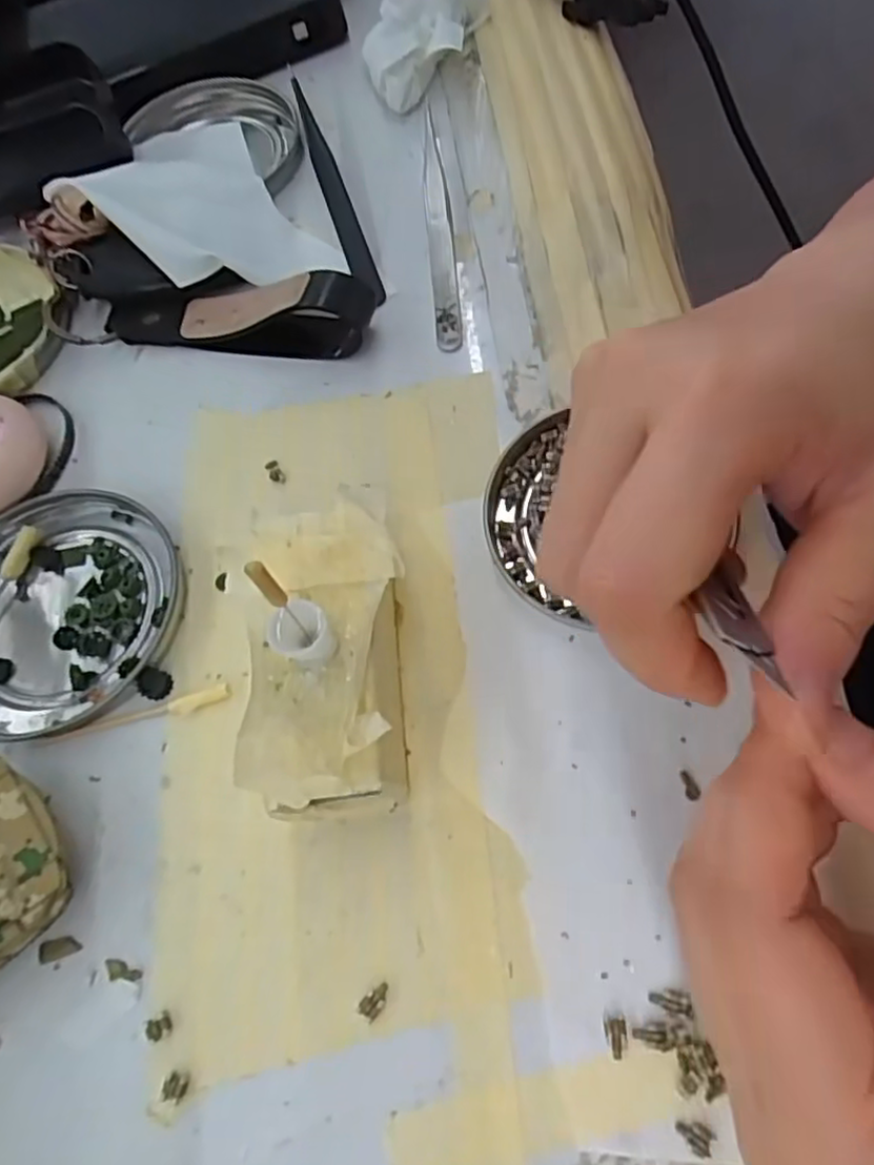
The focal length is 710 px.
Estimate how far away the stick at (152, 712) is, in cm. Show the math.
Opposite edges: (78, 737), (232, 690)
True size across the view: about 4.8 cm
Size in pixels = sqrt((232 - 78)^2 + (737 - 690)^2) = 161 px
Distance from the camera = focal length * true size / size in pixels = 710 * 4.8 / 161 = 21.2 cm
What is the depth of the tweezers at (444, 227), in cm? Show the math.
Opposite edges: (430, 106), (451, 353)
True size across the view: about 10.1 cm
Size in pixels = sqrt((451 - 430)^2 + (353 - 106)^2) = 248 px
Distance from the camera = focal length * true size / size in pixels = 710 * 10.1 / 248 = 28.9 cm
